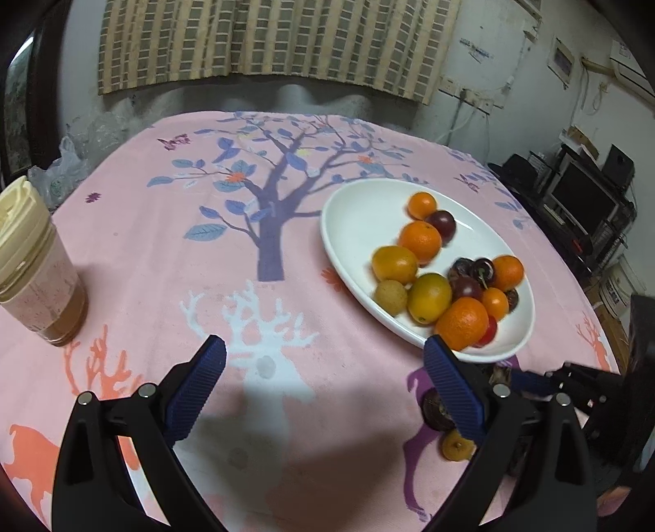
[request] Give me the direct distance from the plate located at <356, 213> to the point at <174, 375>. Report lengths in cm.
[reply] 24.4 centimetres
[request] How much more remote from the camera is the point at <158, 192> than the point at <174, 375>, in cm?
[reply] 18.6 centimetres
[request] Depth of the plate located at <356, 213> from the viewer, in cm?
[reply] 27.6 centimetres
